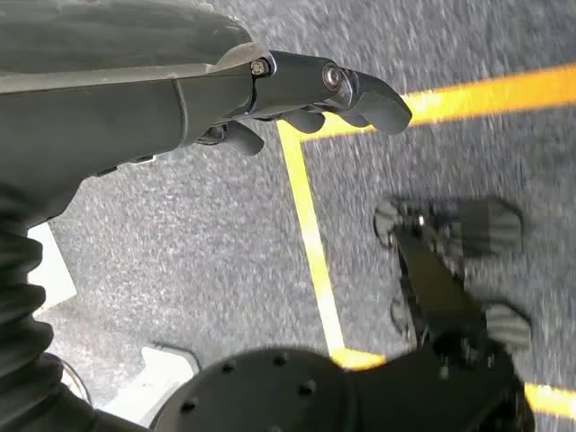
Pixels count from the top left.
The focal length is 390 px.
In this image, the depth of point (528, 51) is roughly 32.5 cm.
Weighing point (232, 201) against point (500, 132) for camera distance, the nearer is point (500, 132).
Along the camera's viewing axis, point (436, 73) is 36.8 cm out.
In the real scene, point (291, 193) and point (347, 141) are separated by 11.1 cm, point to point.
The z-distance from the camera to point (347, 141) is 44.3 cm.
Depth comparison of point (291, 193) and point (223, 337): the farther is point (223, 337).
